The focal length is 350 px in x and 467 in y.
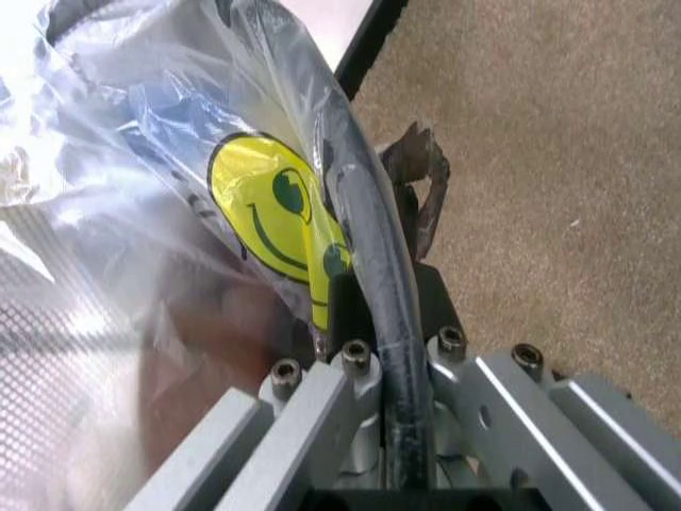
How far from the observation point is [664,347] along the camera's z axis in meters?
0.301

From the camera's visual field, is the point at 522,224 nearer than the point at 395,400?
No

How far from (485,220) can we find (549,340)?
0.374 feet

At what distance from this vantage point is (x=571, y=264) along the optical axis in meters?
0.344

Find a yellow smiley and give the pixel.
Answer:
(271,224)

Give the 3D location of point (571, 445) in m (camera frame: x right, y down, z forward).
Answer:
(0.042, 0.025, 0.060)

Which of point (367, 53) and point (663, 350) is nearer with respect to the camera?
point (663, 350)

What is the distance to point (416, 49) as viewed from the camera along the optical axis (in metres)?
0.449

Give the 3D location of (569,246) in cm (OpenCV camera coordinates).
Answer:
(23.5, -0.9, 34.6)

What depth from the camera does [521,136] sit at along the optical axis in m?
0.377

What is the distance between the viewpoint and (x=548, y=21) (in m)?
0.368

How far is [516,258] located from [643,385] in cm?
13.5

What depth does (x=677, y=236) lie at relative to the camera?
30.2cm

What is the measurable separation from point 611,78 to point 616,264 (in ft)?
0.452

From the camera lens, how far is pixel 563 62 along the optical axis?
359mm

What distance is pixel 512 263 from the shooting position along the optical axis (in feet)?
1.229

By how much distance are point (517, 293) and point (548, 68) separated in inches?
7.21

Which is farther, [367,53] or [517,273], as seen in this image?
[367,53]
